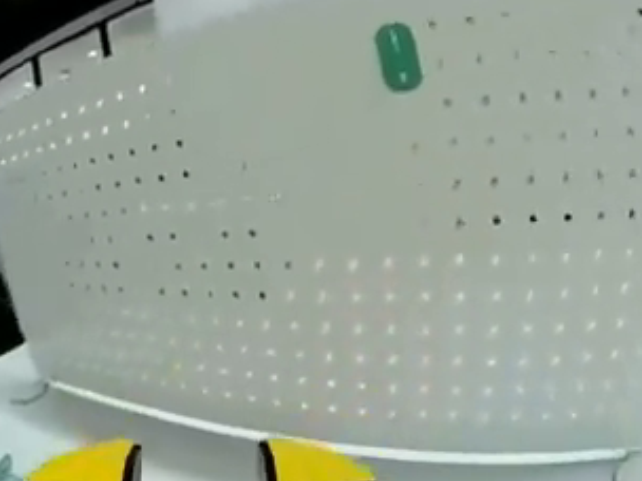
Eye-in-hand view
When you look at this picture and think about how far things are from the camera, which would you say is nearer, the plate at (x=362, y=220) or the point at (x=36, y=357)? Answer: the plate at (x=362, y=220)
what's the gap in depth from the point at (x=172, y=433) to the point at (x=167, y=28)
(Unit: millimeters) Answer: approximately 2153 mm
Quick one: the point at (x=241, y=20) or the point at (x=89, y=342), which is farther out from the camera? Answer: the point at (x=89, y=342)
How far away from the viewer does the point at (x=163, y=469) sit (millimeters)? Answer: approximately 356 mm
